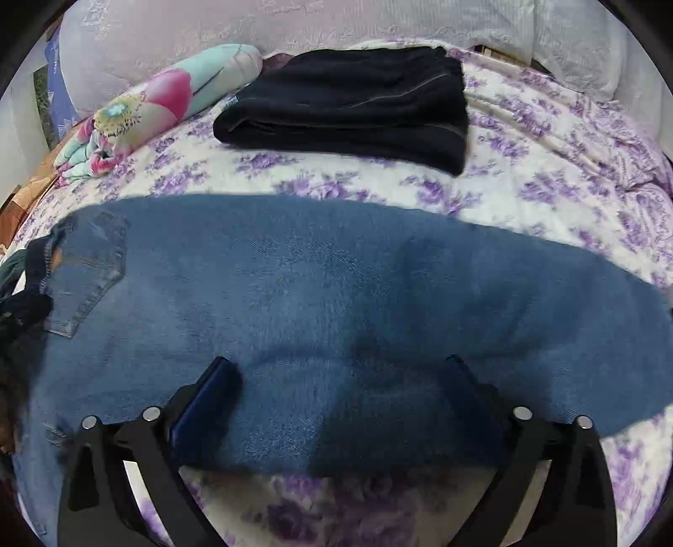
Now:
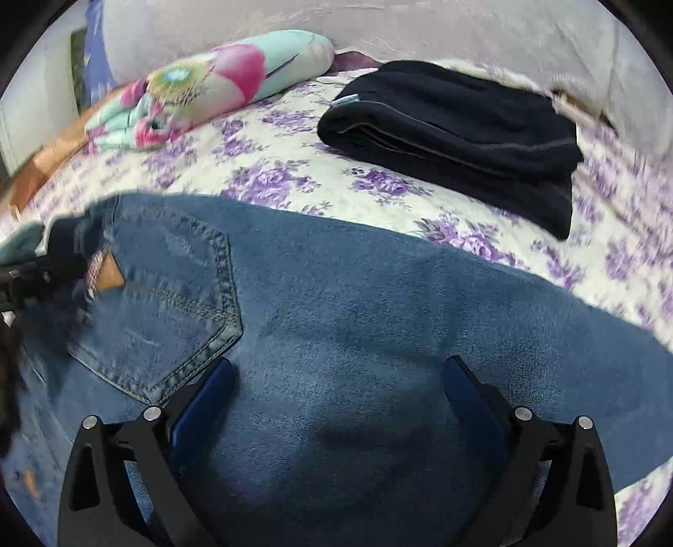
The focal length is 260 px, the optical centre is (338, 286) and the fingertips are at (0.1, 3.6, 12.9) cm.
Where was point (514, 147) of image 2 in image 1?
[382, 98]
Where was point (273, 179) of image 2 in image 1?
[179, 180]
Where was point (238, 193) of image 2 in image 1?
[154, 196]
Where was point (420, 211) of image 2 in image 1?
[282, 176]
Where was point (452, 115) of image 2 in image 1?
[330, 89]
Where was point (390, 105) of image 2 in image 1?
[265, 96]
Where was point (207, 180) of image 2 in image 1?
[137, 191]
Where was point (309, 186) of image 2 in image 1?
[203, 179]
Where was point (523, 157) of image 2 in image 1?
[392, 104]
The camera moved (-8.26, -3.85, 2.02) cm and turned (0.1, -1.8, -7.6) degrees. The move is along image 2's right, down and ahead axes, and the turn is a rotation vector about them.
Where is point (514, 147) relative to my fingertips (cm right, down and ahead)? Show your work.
Match in image 1: (382, 98)
Lens distortion: too large to triangulate
Estimated depth: about 15.5 cm
Right of the camera: about 14.6 cm
Down from the camera: about -11.5 cm
From the fingertips = (right, down, depth) - fingertips = (14.6, -11.5, 15.5) - (0.1, 3.6, 12.9) = (14.5, -15.1, 2.6) cm
Between the fingers? no
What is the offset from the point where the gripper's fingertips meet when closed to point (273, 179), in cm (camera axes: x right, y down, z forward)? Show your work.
Match in image 1: (179, 180)
Lens distortion: too large to triangulate
Estimated depth: about 19.0 cm
Right of the camera: about -5.2 cm
Down from the camera: about -8.5 cm
From the fingertips = (right, down, depth) - fingertips = (-5.2, -8.5, 19.0) - (0.1, 3.6, 12.9) = (-5.3, -12.1, 6.1) cm
Between the fingers? no
